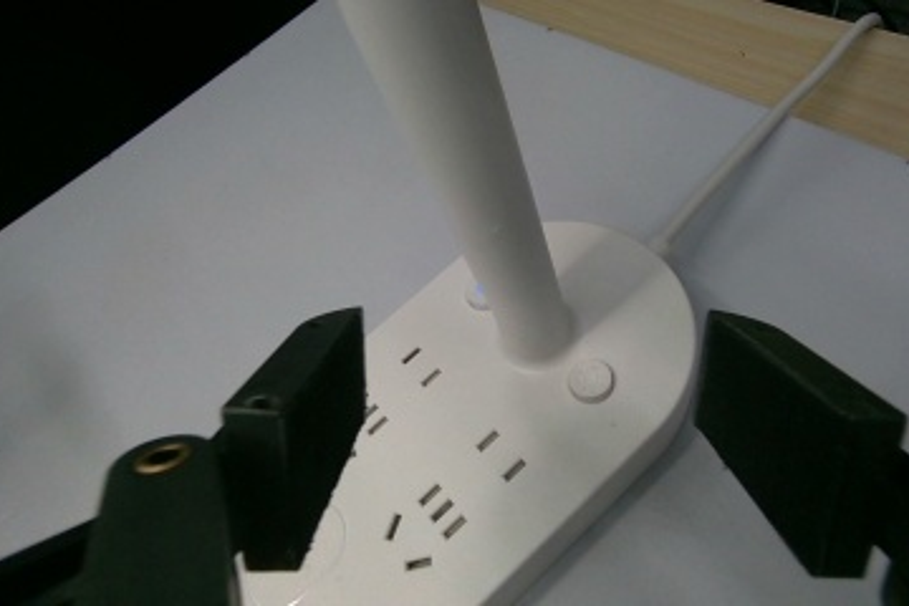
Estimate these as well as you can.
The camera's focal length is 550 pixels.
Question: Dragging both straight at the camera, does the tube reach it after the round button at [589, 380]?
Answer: No

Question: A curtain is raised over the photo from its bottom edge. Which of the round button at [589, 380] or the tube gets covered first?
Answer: The round button

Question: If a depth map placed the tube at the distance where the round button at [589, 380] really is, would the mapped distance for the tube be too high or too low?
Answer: Too high

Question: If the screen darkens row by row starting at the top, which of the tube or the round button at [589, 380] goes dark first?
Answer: The tube

